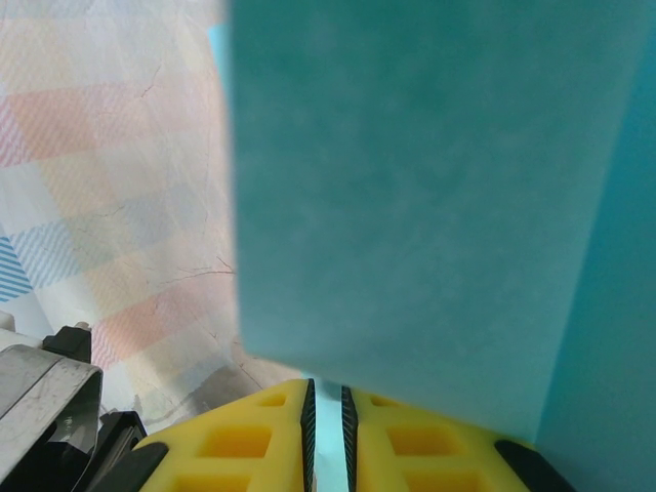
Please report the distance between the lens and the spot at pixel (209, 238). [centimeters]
Approx. 11.4 centimeters.
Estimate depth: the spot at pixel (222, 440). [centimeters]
Approx. 7.0 centimeters.
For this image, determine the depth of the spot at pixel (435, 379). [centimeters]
Approx. 6.5 centimeters.
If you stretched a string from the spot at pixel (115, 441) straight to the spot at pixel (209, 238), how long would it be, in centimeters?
Approx. 10.2 centimeters.
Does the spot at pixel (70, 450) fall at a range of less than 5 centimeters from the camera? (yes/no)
No.
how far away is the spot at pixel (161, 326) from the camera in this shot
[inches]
Approx. 7.1 inches.
